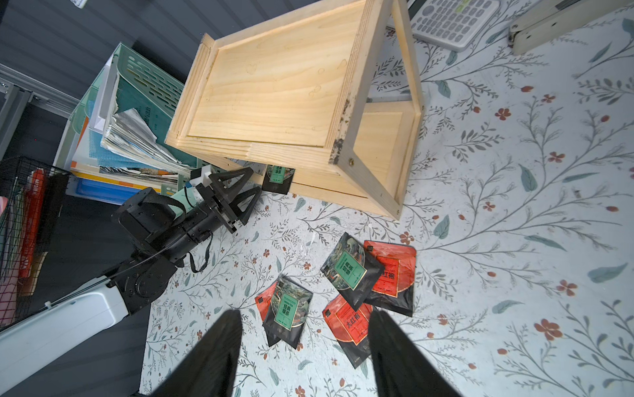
nearest pick (pixel x=201, y=205, pixel x=529, y=172) ... pixel x=529, y=172
pixel x=403, y=244 camera distance ... 34.9 cm
pixel x=181, y=289 distance from viewpoint ... 59.7 cm
estimated depth of pixel x=230, y=297 ... 49.9 cm
pixel x=47, y=67 camera depth ... 51.0 cm
est. distance pixel x=230, y=297 to pixel x=181, y=289 ... 20.2 cm
pixel x=531, y=300 observed depth ... 26.7 cm
